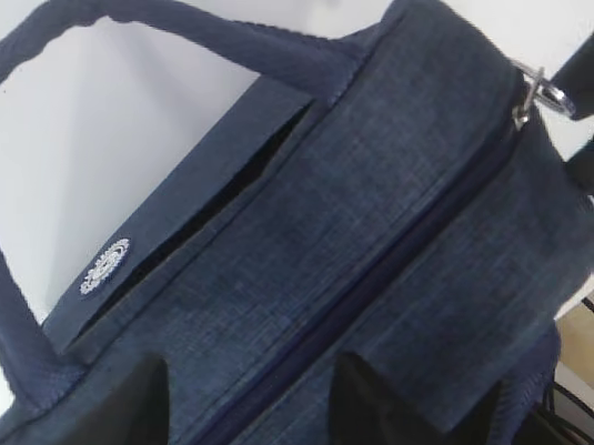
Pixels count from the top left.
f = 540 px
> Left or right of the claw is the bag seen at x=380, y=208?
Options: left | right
right
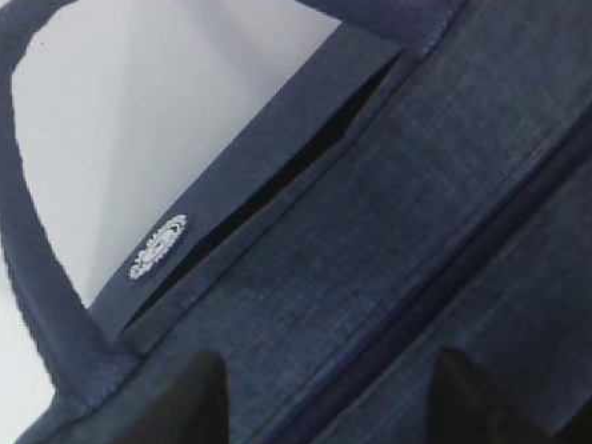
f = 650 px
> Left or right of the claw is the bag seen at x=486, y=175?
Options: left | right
right
